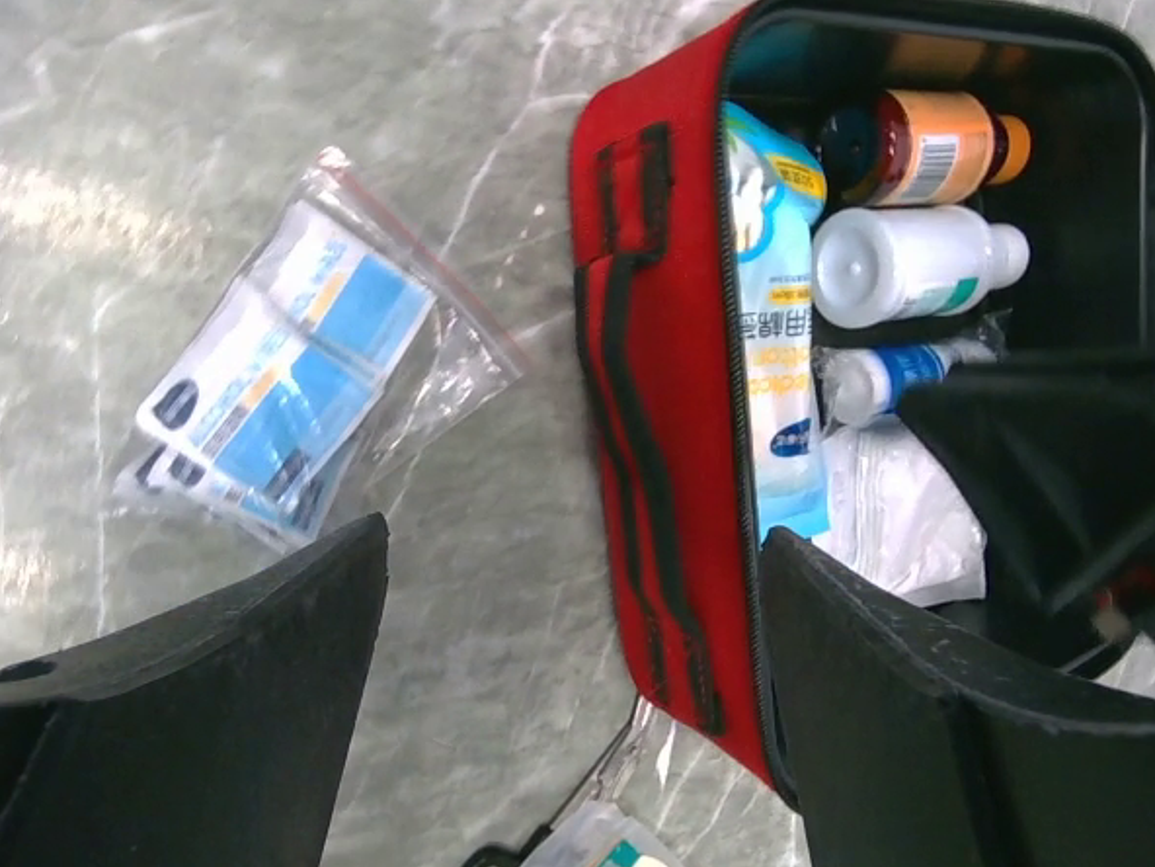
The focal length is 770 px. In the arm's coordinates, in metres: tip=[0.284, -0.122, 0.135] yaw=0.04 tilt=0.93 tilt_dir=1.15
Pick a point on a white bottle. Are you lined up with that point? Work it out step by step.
White bottle: pixel (927, 260)
Going straight down, the gripper lands at: (398, 470)
Offset right in the image ~ 0.191 m
Offset up in the image ~ 0.079 m
Image right, in the arm's axes = (cos(yaw), sin(yaw)) = (cos(0.04), sin(0.04)) = (0.999, 0.040)
Image up, in the arm's axes = (-sin(yaw), cos(yaw)) = (-0.040, 0.999)
Move = offset right * image right + offset up * image up = 0.191 * (0.999, 0.040) + 0.079 * (-0.040, 0.999) = (0.188, 0.087) m
Goal = tip + move = (0.284, -0.122) + (0.188, 0.087) = (0.472, -0.035) m
Distance to move = sqrt(0.188**2 + 0.087**2) = 0.207 m
Lined up (within 0.02 m)? 0.207 >= 0.02, so no
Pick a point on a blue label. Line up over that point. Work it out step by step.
Blue label: pixel (910, 364)
Going straight down, the gripper lands at: (398, 470)
Offset right in the image ~ 0.198 m
Offset up in the image ~ 0.039 m
Image right, in the arm's axes = (cos(yaw), sin(yaw)) = (cos(0.04), sin(0.04)) = (0.999, 0.040)
Image up, in the arm's axes = (-sin(yaw), cos(yaw)) = (-0.040, 0.999)
Move = offset right * image right + offset up * image up = 0.198 * (0.999, 0.040) + 0.039 * (-0.040, 0.999) = (0.196, 0.047) m
Goal = tip + move = (0.284, -0.122) + (0.196, 0.047) = (0.480, -0.075) m
Distance to move = sqrt(0.196**2 + 0.047**2) = 0.202 m
Already lined up (within 0.02 m)? 0.202 >= 0.02, so no
